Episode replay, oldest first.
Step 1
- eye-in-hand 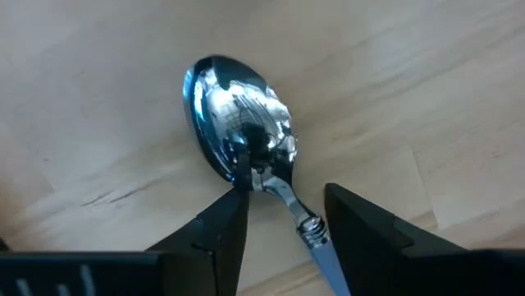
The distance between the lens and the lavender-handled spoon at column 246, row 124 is 9.1 centimetres.
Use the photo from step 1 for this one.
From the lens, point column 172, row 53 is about 9.6 centimetres away.
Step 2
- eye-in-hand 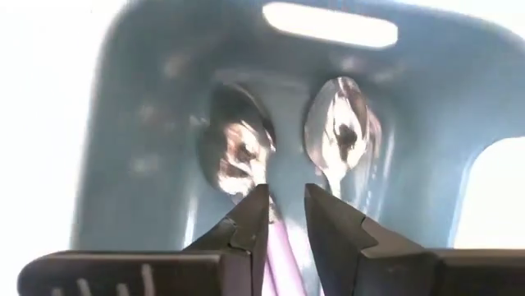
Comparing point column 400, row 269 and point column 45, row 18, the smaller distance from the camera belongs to point column 400, row 269.
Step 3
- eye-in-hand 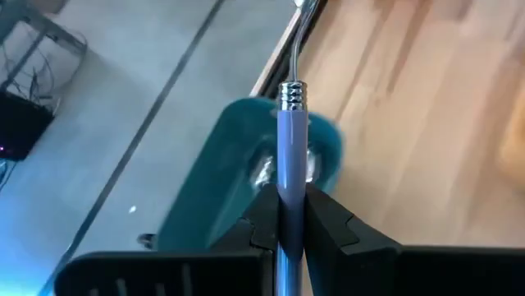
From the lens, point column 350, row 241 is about 6.2 centimetres away.
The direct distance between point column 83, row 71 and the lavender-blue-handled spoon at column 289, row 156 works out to 281.8 centimetres.
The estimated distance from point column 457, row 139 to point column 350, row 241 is 27.8 centimetres.
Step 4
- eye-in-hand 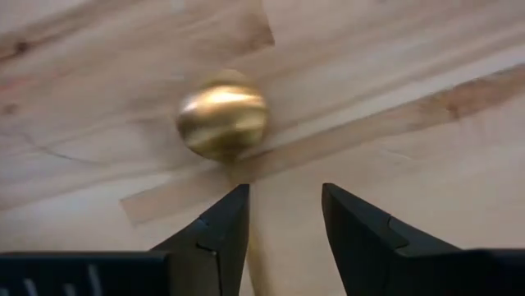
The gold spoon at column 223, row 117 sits 11.0 centimetres from the camera.
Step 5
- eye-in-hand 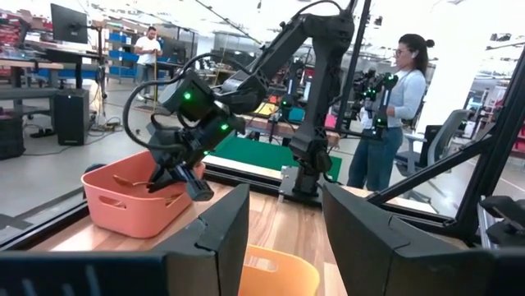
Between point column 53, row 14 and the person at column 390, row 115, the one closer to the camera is the person at column 390, row 115.
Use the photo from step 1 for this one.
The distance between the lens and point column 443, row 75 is 10.1 centimetres.
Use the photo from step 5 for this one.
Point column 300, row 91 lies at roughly 179.2 centimetres from the camera.
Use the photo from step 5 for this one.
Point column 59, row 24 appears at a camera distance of 331.9 centimetres.
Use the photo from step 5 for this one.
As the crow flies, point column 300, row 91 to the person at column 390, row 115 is 61.0 centimetres.
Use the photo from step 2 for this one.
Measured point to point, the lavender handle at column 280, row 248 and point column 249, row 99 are 8.3 centimetres apart.
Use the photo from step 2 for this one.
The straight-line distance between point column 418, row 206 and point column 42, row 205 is 21.4 centimetres.
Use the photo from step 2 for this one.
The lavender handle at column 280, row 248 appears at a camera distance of 14.7 centimetres.
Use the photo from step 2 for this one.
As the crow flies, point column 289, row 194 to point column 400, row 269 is 10.4 centimetres.
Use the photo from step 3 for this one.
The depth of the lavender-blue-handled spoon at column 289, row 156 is 8.8 centimetres.
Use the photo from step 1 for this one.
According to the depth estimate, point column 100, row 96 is 9.8 centimetres from the camera.
